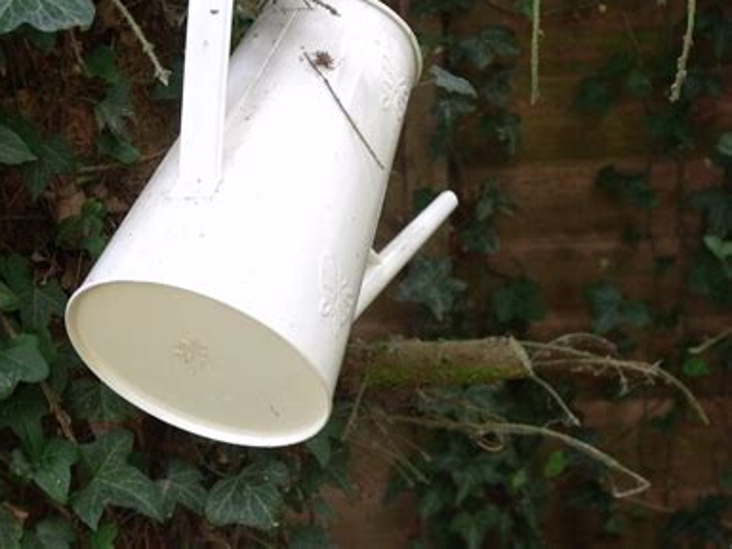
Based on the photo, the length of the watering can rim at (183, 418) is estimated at 0.16 meters.
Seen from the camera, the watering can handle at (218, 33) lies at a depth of 1.21 meters.
